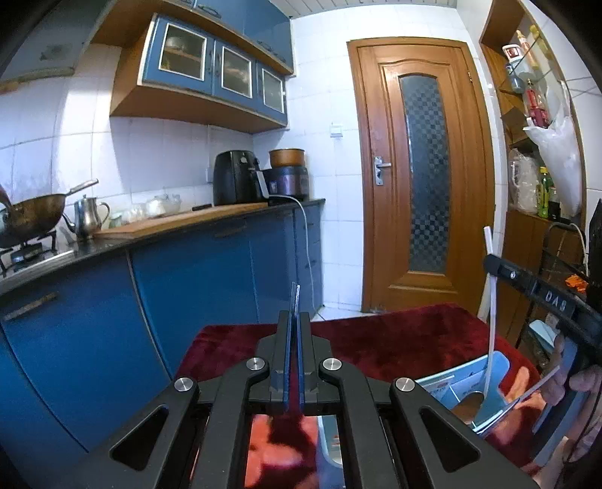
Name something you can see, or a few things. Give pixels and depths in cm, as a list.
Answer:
- red cloth (395, 338): 37.1 cm

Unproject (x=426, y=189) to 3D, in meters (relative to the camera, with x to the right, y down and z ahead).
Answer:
(0.783, -0.408, 1.191)

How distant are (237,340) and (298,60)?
1.797m

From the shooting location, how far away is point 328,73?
119.7 cm

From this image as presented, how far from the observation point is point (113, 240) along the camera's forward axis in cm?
43.6

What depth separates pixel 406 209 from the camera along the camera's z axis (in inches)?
50.31

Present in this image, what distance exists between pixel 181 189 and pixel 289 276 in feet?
2.436

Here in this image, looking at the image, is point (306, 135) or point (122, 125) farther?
point (306, 135)

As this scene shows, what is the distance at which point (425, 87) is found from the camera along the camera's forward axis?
97.6cm

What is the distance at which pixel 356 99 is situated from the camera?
1191 mm

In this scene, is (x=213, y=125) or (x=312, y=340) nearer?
(x=312, y=340)

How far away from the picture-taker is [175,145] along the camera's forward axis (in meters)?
0.999

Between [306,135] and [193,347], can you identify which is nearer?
[193,347]

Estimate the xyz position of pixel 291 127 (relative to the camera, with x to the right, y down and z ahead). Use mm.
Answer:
(-32, -902, 1431)

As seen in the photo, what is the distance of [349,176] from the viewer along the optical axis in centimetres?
137.8

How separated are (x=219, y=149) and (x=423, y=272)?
59.44 inches

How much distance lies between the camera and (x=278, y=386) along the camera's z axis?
0.069m

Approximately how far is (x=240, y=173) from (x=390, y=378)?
104.4 centimetres
